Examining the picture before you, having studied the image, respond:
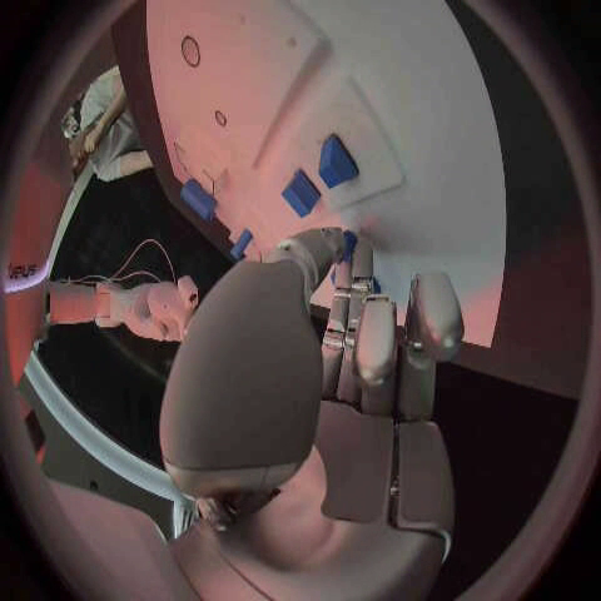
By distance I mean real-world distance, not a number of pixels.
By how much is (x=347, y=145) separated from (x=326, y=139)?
0.01 meters

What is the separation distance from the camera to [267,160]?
0.387 ft

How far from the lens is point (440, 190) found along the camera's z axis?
0.06m

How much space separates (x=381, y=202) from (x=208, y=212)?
0.844 feet

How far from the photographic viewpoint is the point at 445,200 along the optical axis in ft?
0.21

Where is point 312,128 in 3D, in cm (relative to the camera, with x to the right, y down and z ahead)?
(0.5, -7.8, 7.7)

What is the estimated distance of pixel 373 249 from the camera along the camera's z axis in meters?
0.13

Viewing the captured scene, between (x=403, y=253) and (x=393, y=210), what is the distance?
33mm

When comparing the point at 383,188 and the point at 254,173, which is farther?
the point at 254,173

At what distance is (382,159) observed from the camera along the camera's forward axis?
7.0cm

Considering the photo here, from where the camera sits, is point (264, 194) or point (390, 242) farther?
point (264, 194)

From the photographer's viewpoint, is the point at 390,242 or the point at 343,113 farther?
the point at 390,242

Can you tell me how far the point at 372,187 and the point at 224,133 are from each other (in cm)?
12.6

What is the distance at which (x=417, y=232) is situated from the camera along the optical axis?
0.09 m

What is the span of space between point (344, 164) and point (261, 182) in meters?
0.10

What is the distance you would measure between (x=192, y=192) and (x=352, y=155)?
0.26m

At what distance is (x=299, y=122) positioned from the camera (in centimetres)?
7.9

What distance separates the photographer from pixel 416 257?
0.11 m

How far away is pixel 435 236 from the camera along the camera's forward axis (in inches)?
3.31

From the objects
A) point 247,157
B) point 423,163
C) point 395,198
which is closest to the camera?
point 423,163

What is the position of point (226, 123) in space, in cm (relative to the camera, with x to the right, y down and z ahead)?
(-6.1, -11.3, 9.9)

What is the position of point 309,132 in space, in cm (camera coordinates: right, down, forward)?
(0.4, -7.8, 8.0)

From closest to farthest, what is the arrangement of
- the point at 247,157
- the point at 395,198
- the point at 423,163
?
the point at 423,163 → the point at 395,198 → the point at 247,157
